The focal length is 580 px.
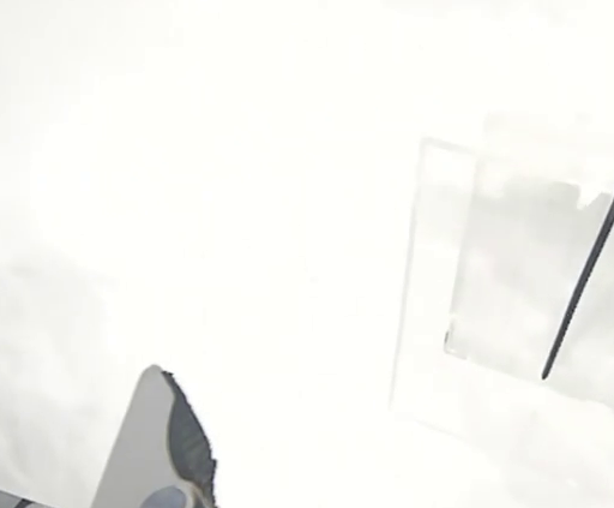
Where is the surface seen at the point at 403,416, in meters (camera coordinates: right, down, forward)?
(0.045, 0.072, 0.233)

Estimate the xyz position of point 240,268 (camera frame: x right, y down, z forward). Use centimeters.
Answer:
(-2.5, 0.8, 25.9)

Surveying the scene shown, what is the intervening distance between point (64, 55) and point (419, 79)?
160mm

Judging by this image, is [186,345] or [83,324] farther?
[83,324]

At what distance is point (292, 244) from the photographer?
0.24m

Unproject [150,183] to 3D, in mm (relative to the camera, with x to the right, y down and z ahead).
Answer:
(-62, -28, 272)

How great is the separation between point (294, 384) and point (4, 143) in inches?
7.13

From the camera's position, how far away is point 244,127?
23.1 cm

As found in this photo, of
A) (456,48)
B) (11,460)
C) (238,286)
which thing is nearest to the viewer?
(456,48)

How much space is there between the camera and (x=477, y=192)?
0.18m

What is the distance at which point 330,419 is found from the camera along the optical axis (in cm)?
26.1

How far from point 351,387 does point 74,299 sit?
17.4 centimetres

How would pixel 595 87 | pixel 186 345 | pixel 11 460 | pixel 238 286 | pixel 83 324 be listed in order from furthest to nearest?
pixel 11 460
pixel 83 324
pixel 186 345
pixel 238 286
pixel 595 87

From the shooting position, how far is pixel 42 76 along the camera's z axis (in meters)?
0.28

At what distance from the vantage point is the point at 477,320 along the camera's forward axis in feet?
0.65

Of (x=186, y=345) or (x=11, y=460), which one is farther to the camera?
(x=11, y=460)

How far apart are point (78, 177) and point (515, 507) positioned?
253 mm

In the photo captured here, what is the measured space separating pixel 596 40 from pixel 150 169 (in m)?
0.19

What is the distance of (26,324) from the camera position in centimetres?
37.8

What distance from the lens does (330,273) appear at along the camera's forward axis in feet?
0.76

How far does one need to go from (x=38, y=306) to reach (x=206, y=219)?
0.16 meters

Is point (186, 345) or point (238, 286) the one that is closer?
point (238, 286)

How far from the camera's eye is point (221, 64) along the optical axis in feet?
0.74
